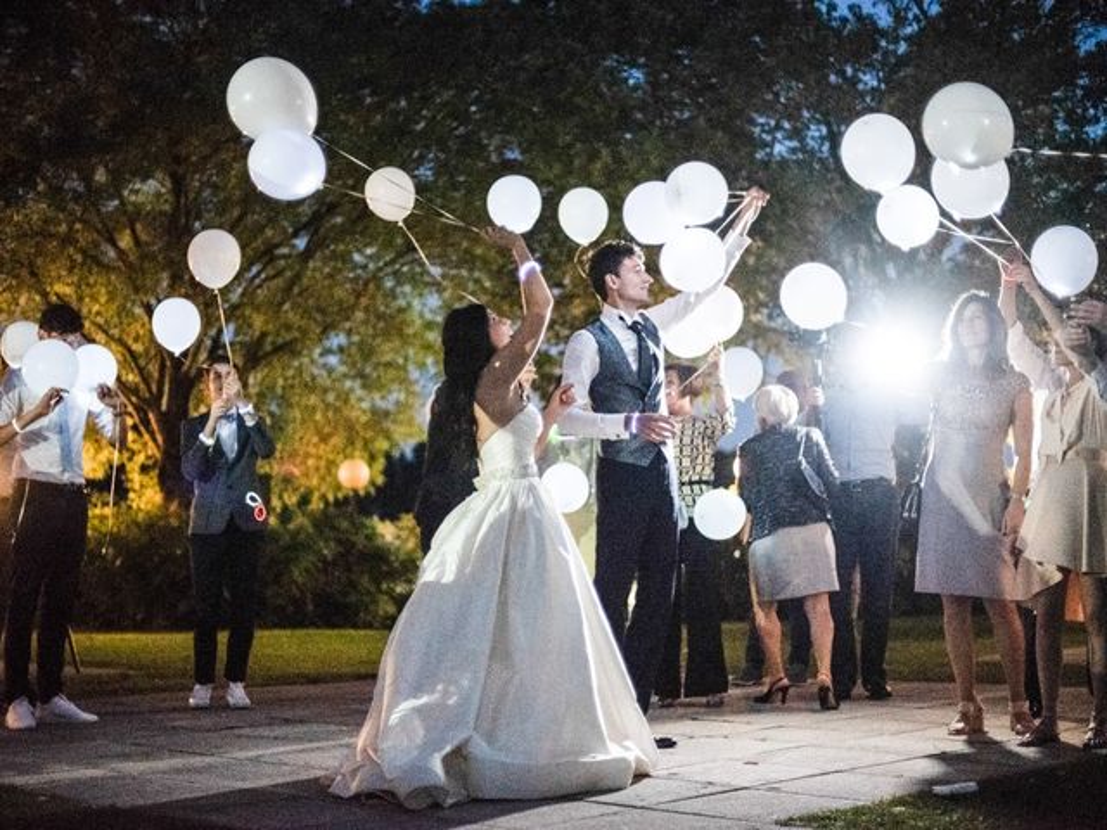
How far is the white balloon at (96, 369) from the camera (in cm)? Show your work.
Opposite edges: (93, 343), (93, 390)
True size ≈ 27.2 cm
Size in the image = 390 - 343 = 47 px
Focal length ≈ 1450 px
Distance = focal length × true size / size in the image = 1450 × 27.2 / 47 = 839.1 cm
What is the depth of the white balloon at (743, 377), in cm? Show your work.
Opposite edges: (742, 346), (742, 401)
True size ≈ 39.2 cm
Size in the image = 401 - 346 = 55 px
Distance = focal length × true size / size in the image = 1450 × 39.2 / 55 = 1033.5 cm
